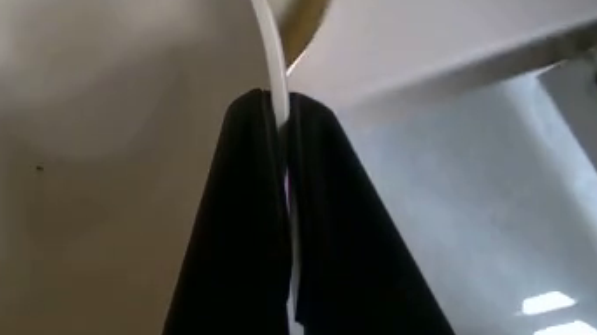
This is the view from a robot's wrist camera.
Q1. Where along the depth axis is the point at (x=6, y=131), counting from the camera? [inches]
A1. It's roughly 7.2 in from the lens.

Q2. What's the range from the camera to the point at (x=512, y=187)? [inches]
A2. Close to 25.4 in.

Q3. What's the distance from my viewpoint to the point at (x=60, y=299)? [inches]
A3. About 6.7 in.

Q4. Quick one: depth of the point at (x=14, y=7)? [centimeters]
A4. Maybe 17.4 cm.

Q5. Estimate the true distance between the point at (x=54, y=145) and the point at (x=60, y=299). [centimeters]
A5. My estimate is 5.1 cm.

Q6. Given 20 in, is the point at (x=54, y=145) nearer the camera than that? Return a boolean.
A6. true

